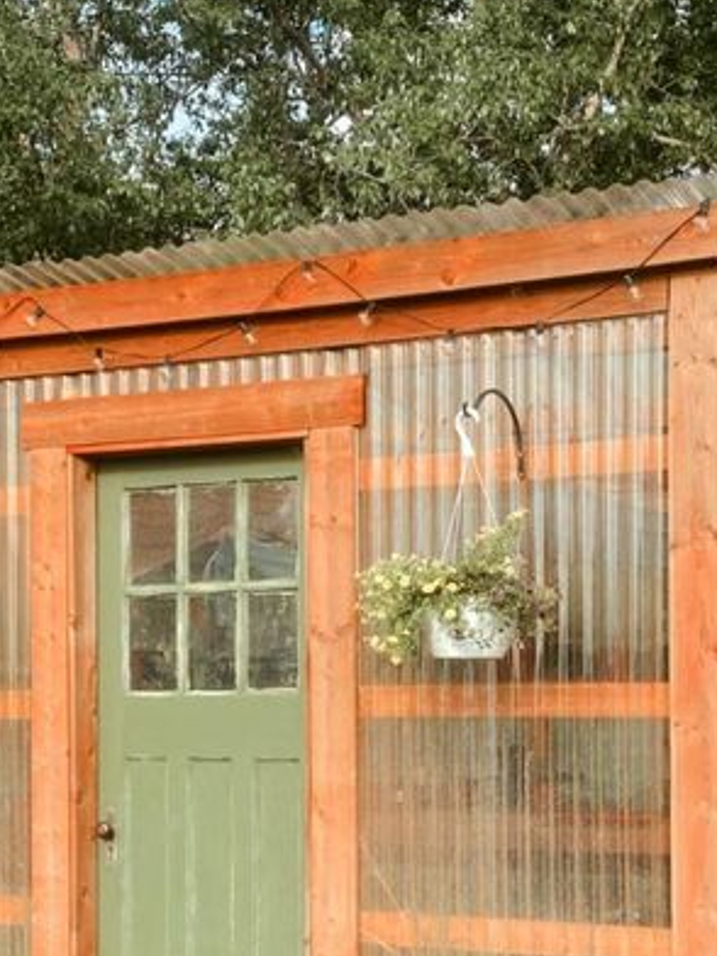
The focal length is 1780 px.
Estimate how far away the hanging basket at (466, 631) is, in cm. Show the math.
Edge pixels: (427, 631), (515, 631)
Actual size ≈ 21.7 cm
Size in the image = 515 - 427 = 88 px
Depth = focal length × actual size / size in the image = 1780 × 21.7 / 88 = 438.9 cm
